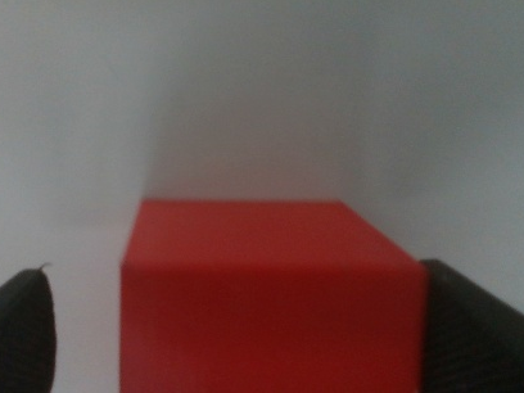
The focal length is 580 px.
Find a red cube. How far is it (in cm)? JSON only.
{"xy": [267, 297], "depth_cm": 10.4}
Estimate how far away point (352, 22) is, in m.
0.15
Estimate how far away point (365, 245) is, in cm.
12.5
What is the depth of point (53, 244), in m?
0.15
